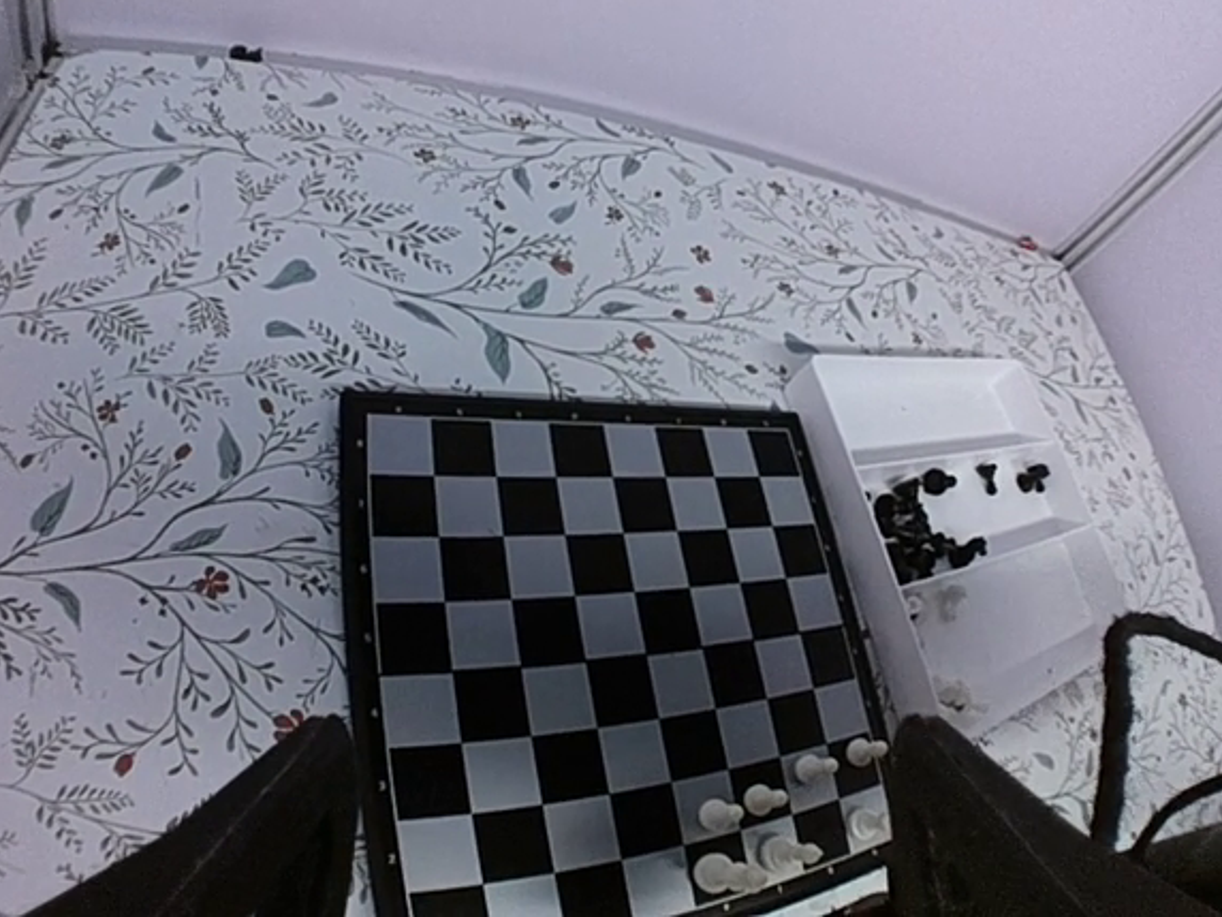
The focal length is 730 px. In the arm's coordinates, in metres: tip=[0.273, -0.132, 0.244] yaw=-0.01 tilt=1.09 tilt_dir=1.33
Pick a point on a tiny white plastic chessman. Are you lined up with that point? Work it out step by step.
Tiny white plastic chessman: pixel (721, 875)
Going straight down, the gripper lands at: (411, 794)
Offset right in the image: about 0.141 m
Offset up in the image: about -0.035 m
Image right, in the arm's axes = (cos(yaw), sin(yaw)) = (cos(-0.01), sin(-0.01)) = (1.000, -0.010)
Image up, in the arm's axes = (-sin(yaw), cos(yaw)) = (0.010, 1.000)
Move = offset right * image right + offset up * image up = 0.141 * (1.000, -0.010) + (-0.035) * (0.010, 1.000) = (0.141, -0.036) m
Target = tip + move = (0.273, -0.132) + (0.141, -0.036) = (0.414, -0.168) m
Distance to move = sqrt(0.141^2 + (-0.036)^2) = 0.146 m
Lined up (within 0.02 m)? 0.146 >= 0.02, so no
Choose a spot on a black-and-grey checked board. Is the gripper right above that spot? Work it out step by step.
Black-and-grey checked board: pixel (601, 623)
Going straight down, the gripper lands at: (411, 794)
Offset right in the image: about 0.083 m
Offset up in the image: about 0.088 m
Image right, in the arm's axes = (cos(yaw), sin(yaw)) = (cos(-0.01), sin(-0.01)) = (1.000, -0.010)
Image up, in the arm's axes = (-sin(yaw), cos(yaw)) = (0.010, 1.000)
Move = offset right * image right + offset up * image up = 0.083 * (1.000, -0.010) + 0.088 * (0.010, 1.000) = (0.084, 0.087) m
Target = tip + move = (0.273, -0.132) + (0.084, 0.087) = (0.357, -0.045) m
Distance to move = sqrt(0.084^2 + 0.087^2) = 0.121 m
Lined up (within 0.02 m)? 0.121 >= 0.02, so no
